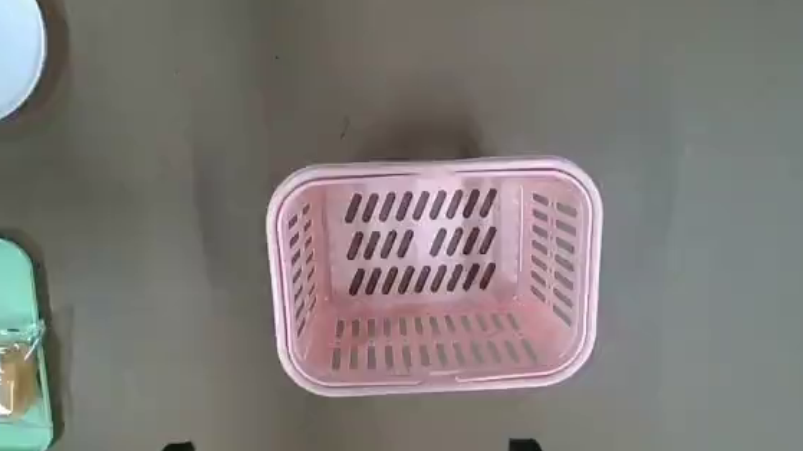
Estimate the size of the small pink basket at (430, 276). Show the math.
Actual span ≈ 27.3 cm
Edges: (273, 282), (598, 271)
Span in the image = √((598 − 273)² + (282 − 271)²) = 325 px
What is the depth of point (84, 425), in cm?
65.7
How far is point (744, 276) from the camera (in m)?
0.627
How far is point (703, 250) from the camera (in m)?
0.619
